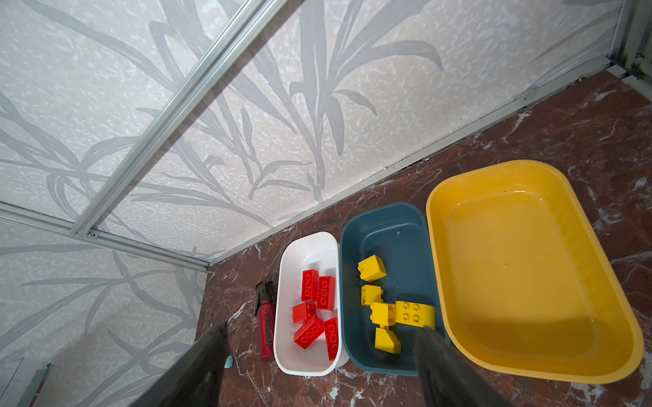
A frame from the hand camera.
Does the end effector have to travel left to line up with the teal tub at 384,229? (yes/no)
No
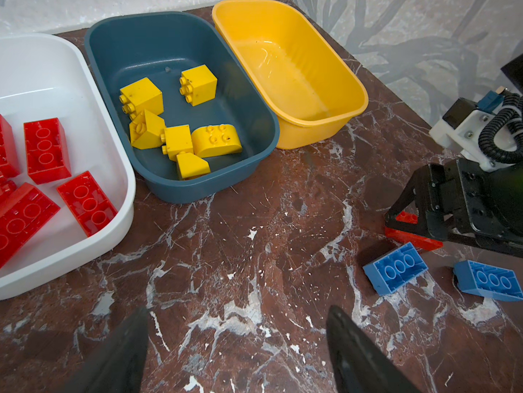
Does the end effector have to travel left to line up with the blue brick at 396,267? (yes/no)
No
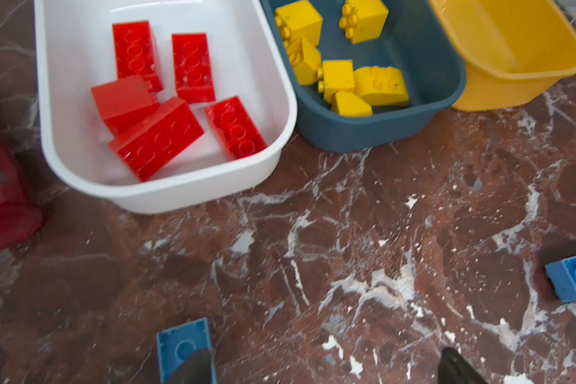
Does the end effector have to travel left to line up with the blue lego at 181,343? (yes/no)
Yes
